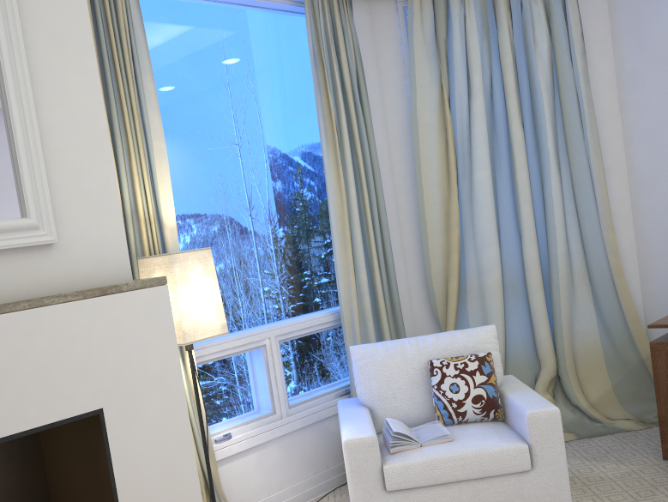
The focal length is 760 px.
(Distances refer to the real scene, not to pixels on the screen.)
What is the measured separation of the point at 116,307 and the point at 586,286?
2612mm

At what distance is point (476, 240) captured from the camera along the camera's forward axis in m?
3.96

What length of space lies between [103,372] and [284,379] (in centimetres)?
127

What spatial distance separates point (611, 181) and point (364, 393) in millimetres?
1874

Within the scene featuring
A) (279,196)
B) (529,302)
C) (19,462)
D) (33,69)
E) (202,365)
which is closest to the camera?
(33,69)

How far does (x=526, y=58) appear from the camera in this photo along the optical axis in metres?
3.96

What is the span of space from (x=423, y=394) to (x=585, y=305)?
132cm

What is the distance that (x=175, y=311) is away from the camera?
258 cm

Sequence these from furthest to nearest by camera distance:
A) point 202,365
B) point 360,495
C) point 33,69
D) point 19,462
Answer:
point 202,365 → point 360,495 → point 19,462 → point 33,69

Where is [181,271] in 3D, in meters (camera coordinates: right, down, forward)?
(-0.52, 0.07, 2.59)

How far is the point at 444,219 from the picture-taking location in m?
3.98

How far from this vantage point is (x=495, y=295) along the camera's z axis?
394 cm

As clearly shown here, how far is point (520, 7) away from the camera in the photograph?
155 inches

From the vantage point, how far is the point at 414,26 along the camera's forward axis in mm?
3950

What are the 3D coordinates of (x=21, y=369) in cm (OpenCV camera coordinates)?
(-86, 32, 205)

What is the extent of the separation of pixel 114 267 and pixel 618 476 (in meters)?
2.24

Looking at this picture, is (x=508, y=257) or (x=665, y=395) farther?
(x=508, y=257)

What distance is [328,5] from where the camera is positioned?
3709mm

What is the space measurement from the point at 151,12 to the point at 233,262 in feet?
3.55

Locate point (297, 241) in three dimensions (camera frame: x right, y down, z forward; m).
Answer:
(-0.18, -0.04, 3.61)

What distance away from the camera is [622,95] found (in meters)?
4.03

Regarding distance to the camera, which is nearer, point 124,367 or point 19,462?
point 124,367

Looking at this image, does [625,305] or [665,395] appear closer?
[665,395]
